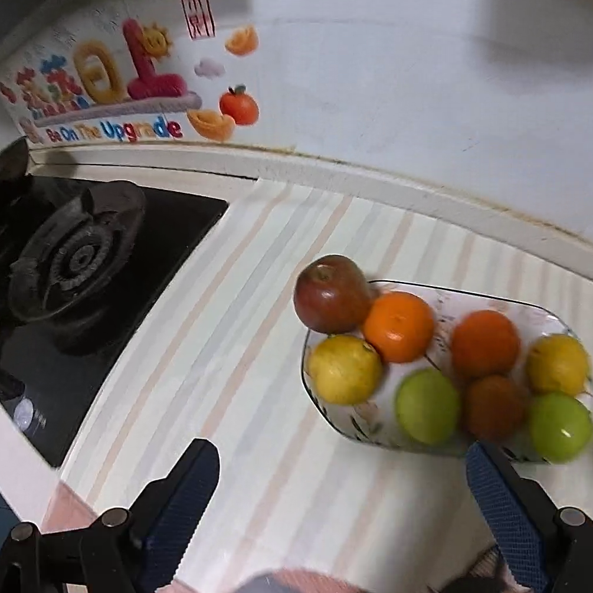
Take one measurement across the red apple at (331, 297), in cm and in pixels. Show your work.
Real size ≈ 6.3 cm
Edge pixels: (298, 316), (366, 278)
Apparent size = √((366 − 298)² + (316 − 278)²) = 78 px
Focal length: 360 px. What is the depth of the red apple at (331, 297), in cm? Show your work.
Depth = focal length × real size / apparent size = 360 × 6.3 / 78 = 29.1 cm
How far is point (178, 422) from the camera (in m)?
0.319
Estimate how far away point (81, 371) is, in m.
0.345
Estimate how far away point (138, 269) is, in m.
0.406
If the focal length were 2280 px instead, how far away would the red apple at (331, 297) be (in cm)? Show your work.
Depth = focal length × real size / apparent size = 2280 × 6.3 / 78 = 184.2 cm
